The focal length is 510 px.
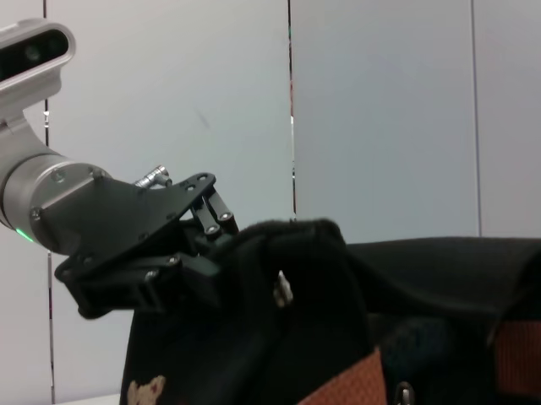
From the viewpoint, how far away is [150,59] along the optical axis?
2.580 ft

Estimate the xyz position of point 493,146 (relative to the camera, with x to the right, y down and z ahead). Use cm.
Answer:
(24.0, -6.3, 57.0)

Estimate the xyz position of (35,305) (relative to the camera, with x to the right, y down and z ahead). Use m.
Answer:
(-0.338, 0.144, 0.727)

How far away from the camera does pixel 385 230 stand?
0.736 meters

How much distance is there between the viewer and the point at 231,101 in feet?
2.790

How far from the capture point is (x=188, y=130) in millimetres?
820

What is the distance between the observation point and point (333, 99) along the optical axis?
813mm

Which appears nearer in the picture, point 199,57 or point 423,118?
point 423,118

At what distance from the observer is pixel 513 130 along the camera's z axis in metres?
0.549

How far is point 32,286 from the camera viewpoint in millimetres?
724

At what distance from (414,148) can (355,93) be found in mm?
145

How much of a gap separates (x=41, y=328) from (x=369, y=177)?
518 mm

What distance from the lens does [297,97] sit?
888mm

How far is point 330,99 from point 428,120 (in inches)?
8.09

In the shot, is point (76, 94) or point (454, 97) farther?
point (76, 94)

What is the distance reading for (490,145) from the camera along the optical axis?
22.54 inches

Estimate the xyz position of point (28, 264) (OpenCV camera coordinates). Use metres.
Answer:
(-0.345, 0.085, 0.720)

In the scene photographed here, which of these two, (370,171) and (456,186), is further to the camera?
(370,171)

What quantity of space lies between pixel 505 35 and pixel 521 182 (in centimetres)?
15.8

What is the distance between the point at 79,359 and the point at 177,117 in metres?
0.393

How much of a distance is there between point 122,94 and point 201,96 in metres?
0.123
